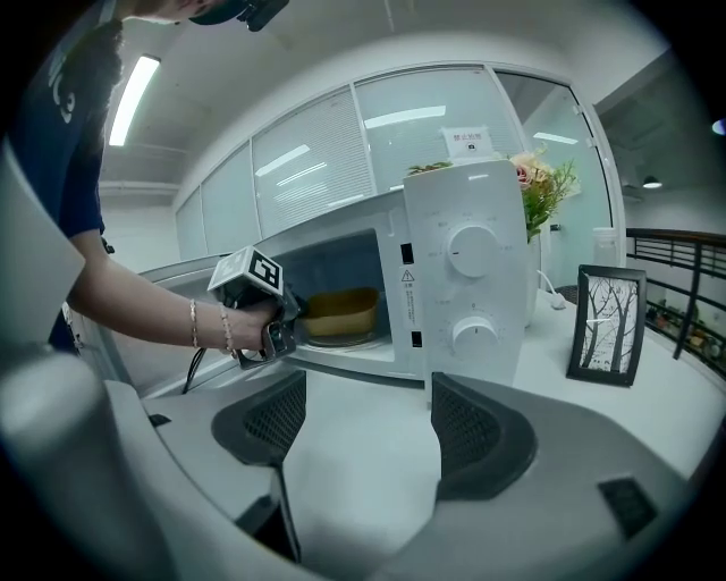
Of the point at (241,199) and the point at (445,368), nearest the camera position is the point at (445,368).
Of the point at (220,363) and the point at (366,205), nearest the camera position is the point at (366,205).
Of the point at (280,429) and the point at (421,418), nearest the camera position is the point at (280,429).
distance from the point at (280,429) to the point at (421,418) is roughly 177 mm
